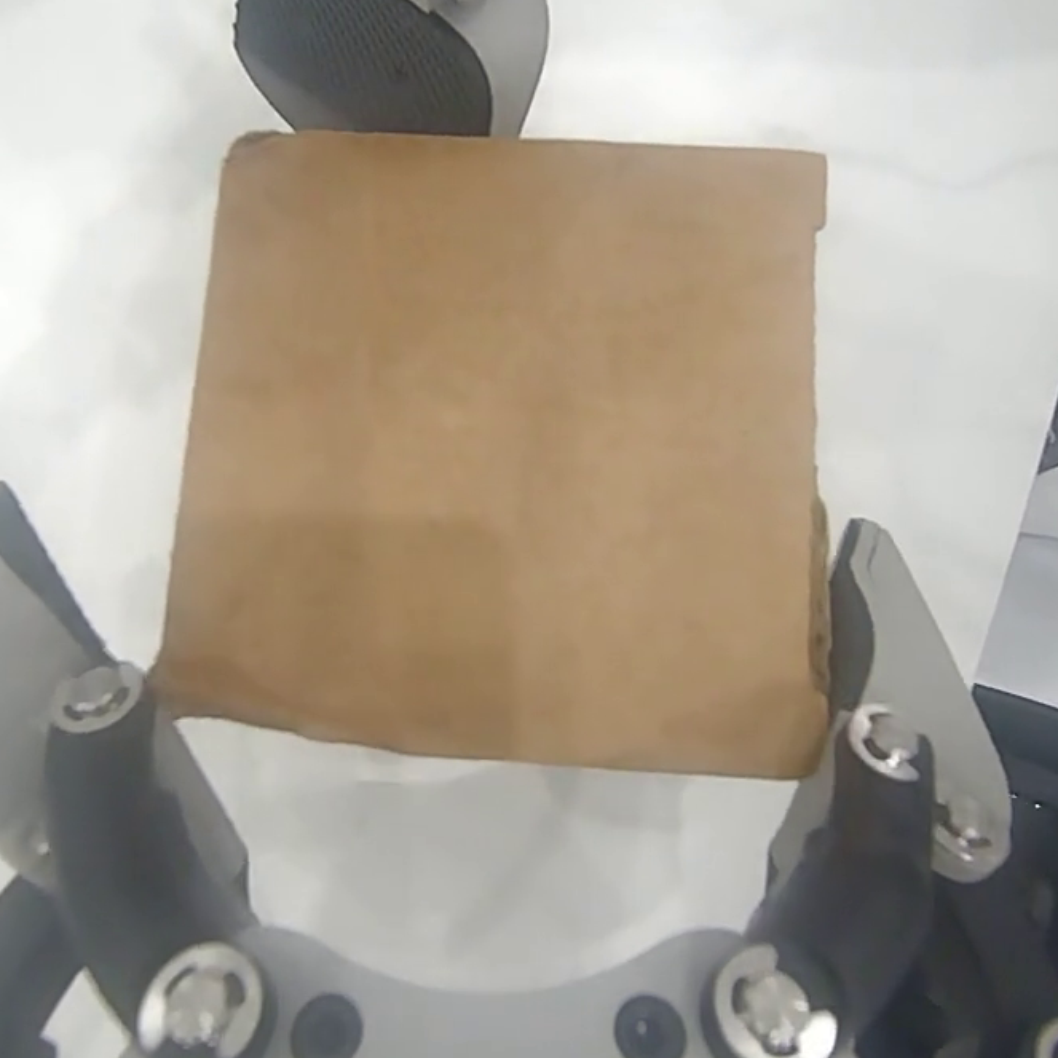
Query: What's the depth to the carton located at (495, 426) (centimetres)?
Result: 9.9
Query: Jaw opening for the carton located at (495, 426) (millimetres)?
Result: 81
